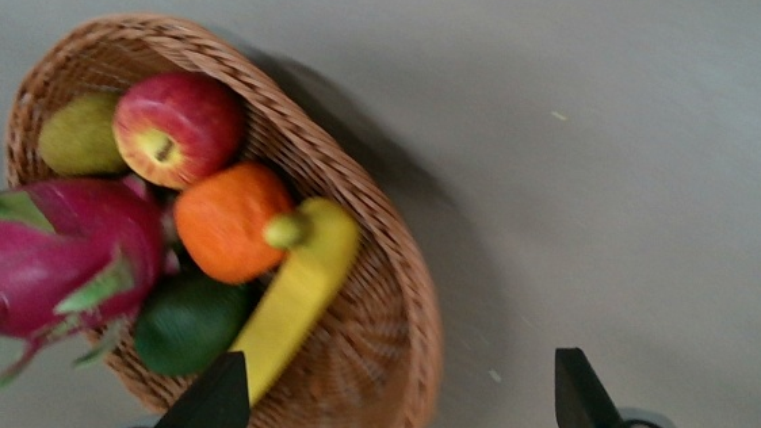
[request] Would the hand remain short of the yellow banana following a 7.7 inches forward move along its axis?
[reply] No.
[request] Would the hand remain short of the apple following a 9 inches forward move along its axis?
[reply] No.
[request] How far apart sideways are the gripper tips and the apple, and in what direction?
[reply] 5.5 inches to the left.
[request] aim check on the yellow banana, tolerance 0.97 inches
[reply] No.
